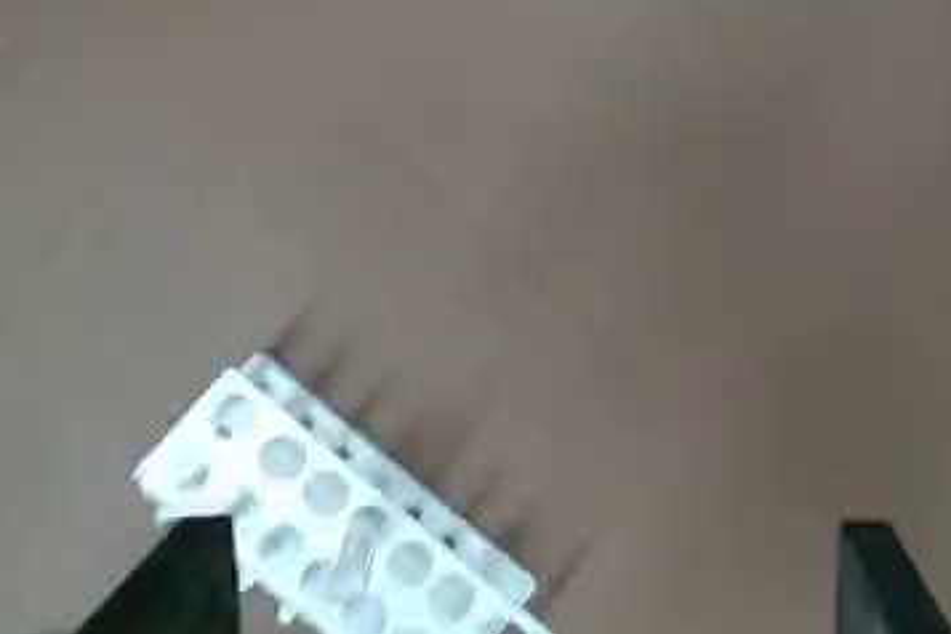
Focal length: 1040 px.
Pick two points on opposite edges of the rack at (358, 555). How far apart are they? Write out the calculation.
Real size ≈ 10.7 cm
Edges: (294, 622), (413, 478)
Size in pixels = sqrt((413 - 294)^2 + (622 - 478)^2) = 187 px
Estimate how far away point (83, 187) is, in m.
0.60
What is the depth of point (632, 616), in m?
0.64
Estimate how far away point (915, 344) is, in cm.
68.3
